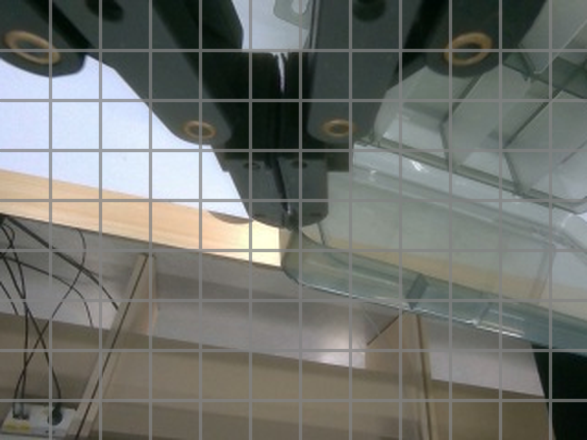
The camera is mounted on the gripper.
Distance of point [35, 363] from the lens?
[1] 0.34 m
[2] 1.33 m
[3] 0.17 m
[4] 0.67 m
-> 2
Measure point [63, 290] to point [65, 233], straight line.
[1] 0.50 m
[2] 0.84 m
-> 1
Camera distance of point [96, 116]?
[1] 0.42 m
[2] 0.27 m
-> 2
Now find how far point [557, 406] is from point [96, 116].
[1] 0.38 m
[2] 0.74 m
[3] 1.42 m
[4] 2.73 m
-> 3
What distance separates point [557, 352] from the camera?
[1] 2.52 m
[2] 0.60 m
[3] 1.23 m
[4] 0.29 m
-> 3
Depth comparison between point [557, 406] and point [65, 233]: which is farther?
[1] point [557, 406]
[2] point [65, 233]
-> 2
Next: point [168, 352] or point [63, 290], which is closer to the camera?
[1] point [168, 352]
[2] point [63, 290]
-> 1
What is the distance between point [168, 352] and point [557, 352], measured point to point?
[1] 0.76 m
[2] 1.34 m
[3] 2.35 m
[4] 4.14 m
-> 2
